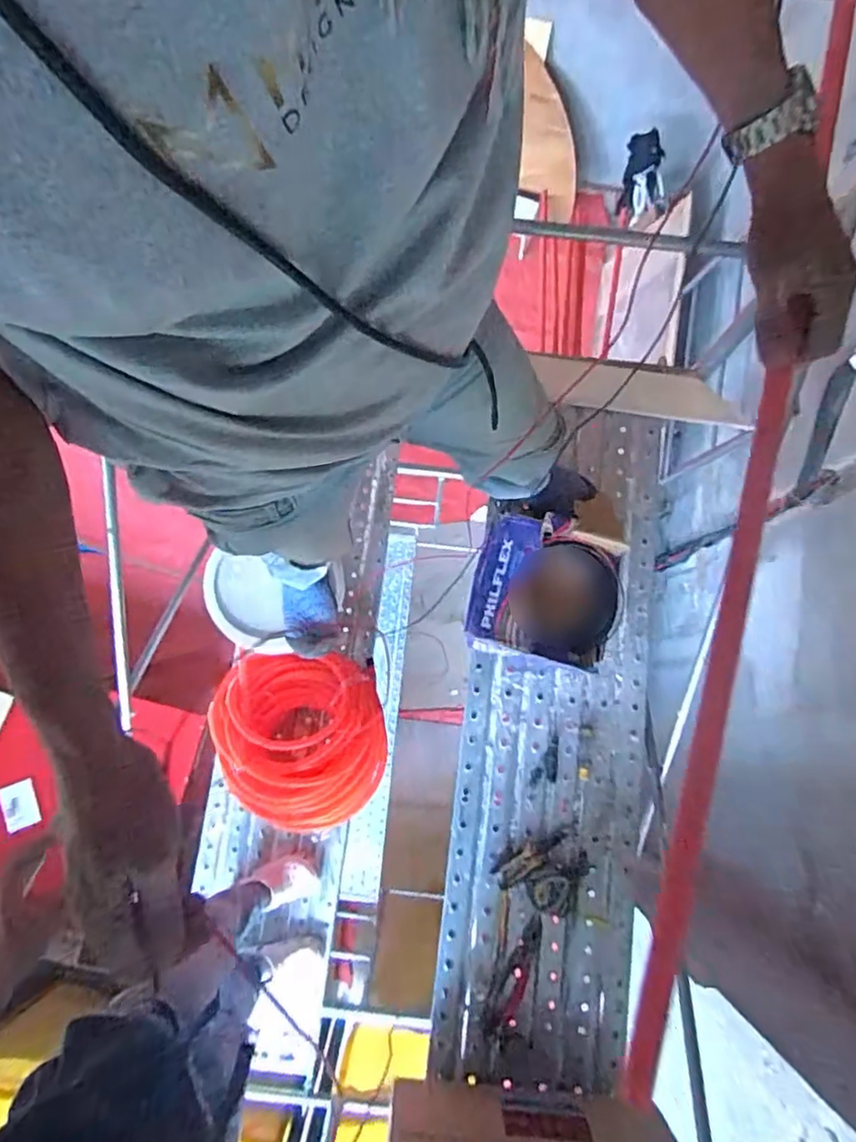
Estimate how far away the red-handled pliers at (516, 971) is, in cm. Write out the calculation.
Edge pixels: (533, 915), (491, 1041)
True span parallel to the image plane ≈ 26.7 cm
Span in pixels = sqrt((533 - 491)^2 + (1041 - 915)^2) = 133 px
Focal length ≈ 630 px
Depth = focal length * true span / span in pixels = 630 * 26.7 / 133 = 126.5 cm
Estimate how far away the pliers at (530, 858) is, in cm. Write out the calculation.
Edge pixels: (492, 875), (570, 827)
True span parallel to the image plane ≈ 19.1 cm
Span in pixels = sqrt((570 - 492)^2 + (875 - 827)^2) = 92 px
Depth = focal length * true span / span in pixels = 630 * 19.1 / 92 = 130.8 cm
